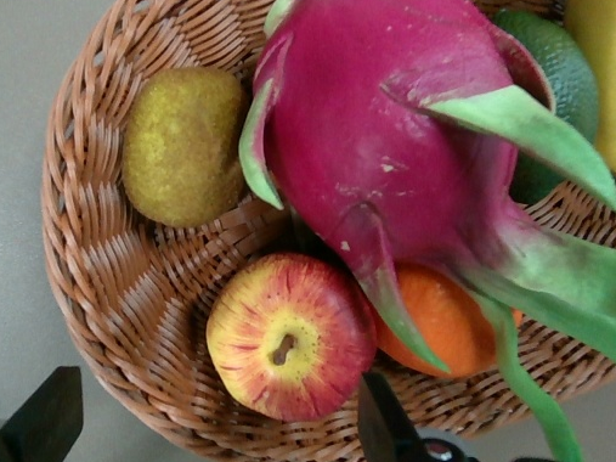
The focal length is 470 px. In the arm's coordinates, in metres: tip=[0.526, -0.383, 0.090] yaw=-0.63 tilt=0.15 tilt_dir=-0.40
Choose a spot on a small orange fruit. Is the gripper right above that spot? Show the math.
Small orange fruit: at (442, 319)
Spot straight below the gripper: (215, 373)
Offset right in the image ≈ 0.091 m
Offset up in the image ≈ 0.019 m
Image right, in the arm's axes = (cos(yaw), sin(yaw)) = (cos(-0.63), sin(-0.63)) = (0.808, -0.589)
Image up, in the arm's axes = (-sin(yaw), cos(yaw)) = (0.589, 0.808)
Move = offset right × image right + offset up × image up = 0.091 × (0.808, -0.589) + 0.019 × (0.589, 0.808) = (0.085, -0.038) m
New position = tip + move = (0.526, -0.383) + (0.085, -0.038) = (0.611, -0.421) m
Distance to move = √(0.085² + (-0.038)²) = 0.093 m
Lined up (within 0.02 m)? 0.093 ≥ 0.02, so no
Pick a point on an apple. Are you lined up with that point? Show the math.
Apple: at (290, 336)
Spot straight below the gripper: (215, 373)
Offset right in the image ≈ 0.031 m
Offset up in the image ≈ 0.014 m
Image right, in the arm's axes = (cos(yaw), sin(yaw)) = (cos(-0.63), sin(-0.63)) = (0.808, -0.589)
Image up, in the arm's axes = (-sin(yaw), cos(yaw)) = (0.589, 0.808)
Move = offset right × image right + offset up × image up = 0.031 × (0.808, -0.589) + 0.014 × (0.589, 0.808) = (0.033, -0.007) m
New position = tip + move = (0.526, -0.383) + (0.033, -0.007) = (0.559, -0.390) m
Distance to move = √(0.033² + (-0.007)²) = 0.034 m
Lined up (within 0.02 m)? 0.034 ≥ 0.02, so no
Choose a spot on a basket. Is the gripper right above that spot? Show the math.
Basket: at (126, 288)
Spot straight below the gripper: (215, 373)
Offset right in the image ≈ -0.037 m
Offset up in the image ≈ 0.031 m
Image right, in the arm's axes = (cos(yaw), sin(yaw)) = (cos(-0.63), sin(-0.63)) = (0.808, -0.589)
Image up, in the arm's axes = (-sin(yaw), cos(yaw)) = (0.589, 0.808)
Move = offset right × image right + offset up × image up = -0.037 × (0.808, -0.589) + 0.031 × (0.589, 0.808) = (-0.012, 0.047) m
New position = tip + move = (0.526, -0.383) + (-0.012, 0.047) = (0.514, -0.336) m
Distance to move = √((-0.012)² + 0.047²) = 0.049 m
Lined up (within 0.02 m)? 0.049 ≥ 0.02, so no
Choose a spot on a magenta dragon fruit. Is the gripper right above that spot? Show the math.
Magenta dragon fruit: at (382, 119)
Spot straight below the gripper: (215, 373)
Offset right in the image ≈ 0.052 m
Offset up in the image ≈ 0.094 m
Image right, in the arm's axes = (cos(yaw), sin(yaw)) = (cos(-0.63), sin(-0.63)) = (0.808, -0.589)
Image up, in the arm's axes = (-sin(yaw), cos(yaw)) = (0.589, 0.808)
Move = offset right × image right + offset up × image up = 0.052 × (0.808, -0.589) + 0.094 × (0.589, 0.808) = (0.097, 0.045) m
New position = tip + move = (0.526, -0.383) + (0.097, 0.045) = (0.623, -0.338) m
Distance to move = √(0.097² + 0.045²) = 0.107 m
Lined up (within 0.02 m)? 0.107 ≥ 0.02, so no
